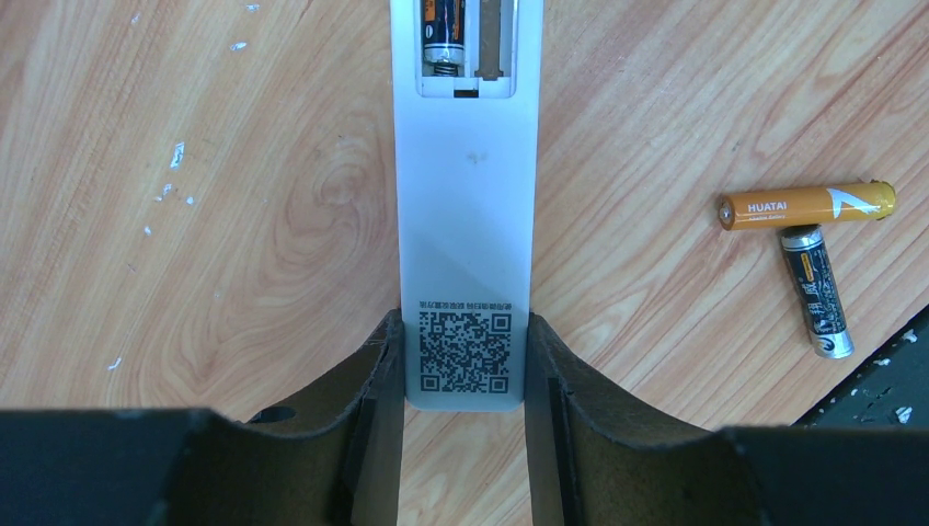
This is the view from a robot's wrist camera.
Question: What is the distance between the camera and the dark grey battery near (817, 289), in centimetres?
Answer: 13.5 centimetres

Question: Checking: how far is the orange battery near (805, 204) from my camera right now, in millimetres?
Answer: 128 millimetres

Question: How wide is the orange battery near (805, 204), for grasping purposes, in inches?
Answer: 0.4 inches

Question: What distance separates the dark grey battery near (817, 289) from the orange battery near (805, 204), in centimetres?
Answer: 2.6 centimetres

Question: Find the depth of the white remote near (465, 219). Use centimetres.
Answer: 12.0 centimetres

